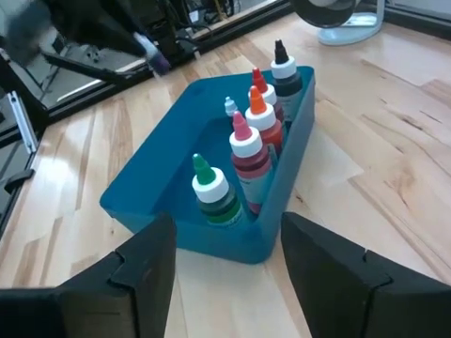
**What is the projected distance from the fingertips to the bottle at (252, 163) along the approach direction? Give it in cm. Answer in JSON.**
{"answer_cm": 16.3}

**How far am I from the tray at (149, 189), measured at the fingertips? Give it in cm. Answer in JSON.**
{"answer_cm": 29.6}

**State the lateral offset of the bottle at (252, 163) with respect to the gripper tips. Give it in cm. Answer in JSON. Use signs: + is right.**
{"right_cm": 3.5}

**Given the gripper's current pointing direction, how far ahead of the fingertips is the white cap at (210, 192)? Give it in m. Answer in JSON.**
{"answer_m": 0.125}

